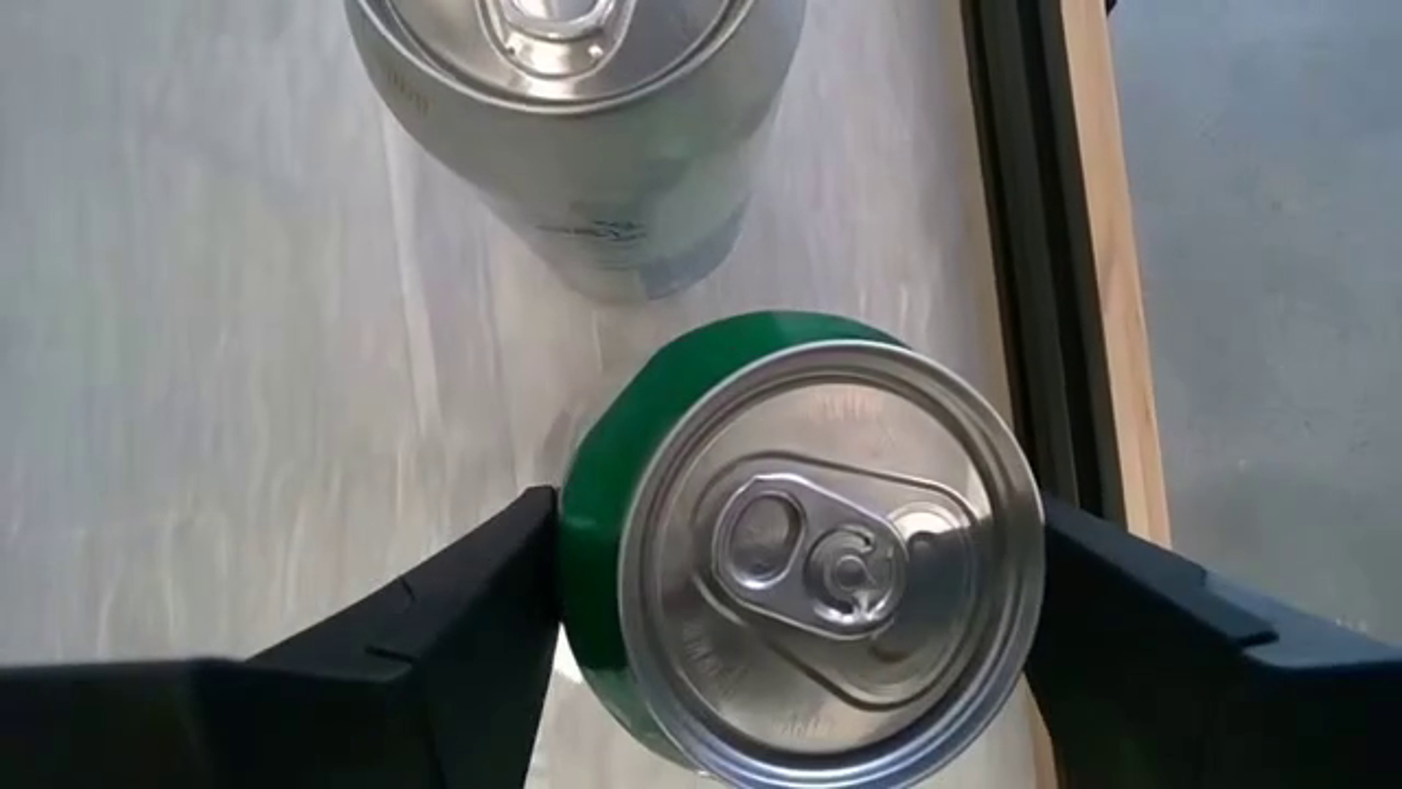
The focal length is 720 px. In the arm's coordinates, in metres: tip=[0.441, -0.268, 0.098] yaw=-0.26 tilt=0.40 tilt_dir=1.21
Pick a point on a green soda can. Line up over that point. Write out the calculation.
Green soda can: pixel (811, 573)
Spot straight below the gripper: (780, 517)
Offset right in the image ~ -0.001 m
Offset up in the image ~ -0.003 m
Image right, in the arm's axes = (cos(yaw), sin(yaw)) = (cos(-0.26), sin(-0.26)) = (0.966, -0.257)
Image up, in the arm's axes = (-sin(yaw), cos(yaw)) = (0.257, 0.966)
Move = offset right * image right + offset up * image up = -0.001 * (0.966, -0.257) + (-0.003) * (0.257, 0.966) = (-0.002, -0.003) m
New position = tip + move = (0.441, -0.268) + (-0.002, -0.003) = (0.439, -0.271) m
Distance to move = sqrt((-0.002)**2 + (-0.003)**2) = 0.004 m
Lined up to begin with (within 0.02 m)? 0.004 < 0.02, so yes
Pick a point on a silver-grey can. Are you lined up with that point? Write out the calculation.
Silver-grey can: pixel (583, 110)
Spot straight below the gripper: (780, 517)
Offset right in the image ~ -0.028 m
Offset up in the image ~ 0.055 m
Image right, in the arm's axes = (cos(yaw), sin(yaw)) = (cos(-0.26), sin(-0.26)) = (0.966, -0.257)
Image up, in the arm's axes = (-sin(yaw), cos(yaw)) = (0.257, 0.966)
Move = offset right * image right + offset up * image up = -0.028 * (0.966, -0.257) + 0.055 * (0.257, 0.966) = (-0.013, 0.060) m
New position = tip + move = (0.441, -0.268) + (-0.013, 0.060) = (0.428, -0.208) m
Distance to move = sqrt((-0.013)**2 + 0.060**2) = 0.061 m
Lined up (within 0.02 m)? 0.061 >= 0.02, so no
